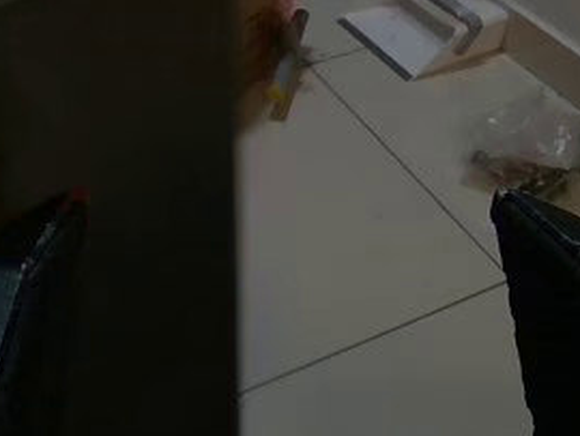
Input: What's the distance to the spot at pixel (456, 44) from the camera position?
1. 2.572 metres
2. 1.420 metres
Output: 2
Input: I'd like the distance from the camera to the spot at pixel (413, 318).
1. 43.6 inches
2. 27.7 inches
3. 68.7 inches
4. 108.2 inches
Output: 1
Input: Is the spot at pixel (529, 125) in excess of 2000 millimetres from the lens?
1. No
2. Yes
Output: 1
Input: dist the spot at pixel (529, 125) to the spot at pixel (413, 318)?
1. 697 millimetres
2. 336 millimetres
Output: 2
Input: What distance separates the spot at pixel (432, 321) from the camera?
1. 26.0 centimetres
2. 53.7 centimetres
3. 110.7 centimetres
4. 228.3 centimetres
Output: 3
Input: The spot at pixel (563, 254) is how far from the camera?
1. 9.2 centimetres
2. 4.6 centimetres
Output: 1
